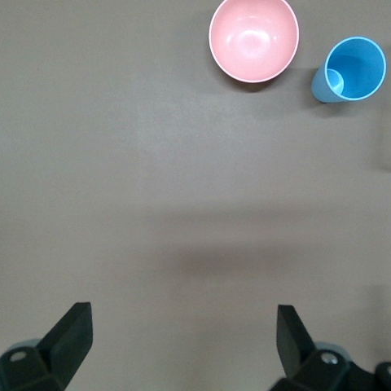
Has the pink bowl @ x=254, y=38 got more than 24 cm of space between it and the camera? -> yes
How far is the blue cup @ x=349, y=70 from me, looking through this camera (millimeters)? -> 488 mm
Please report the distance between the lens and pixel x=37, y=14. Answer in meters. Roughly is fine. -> 0.54 m
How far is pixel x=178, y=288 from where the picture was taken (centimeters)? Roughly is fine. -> 58 cm
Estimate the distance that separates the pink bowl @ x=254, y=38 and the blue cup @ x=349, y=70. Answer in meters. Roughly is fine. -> 0.16 m
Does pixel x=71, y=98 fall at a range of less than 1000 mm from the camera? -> yes
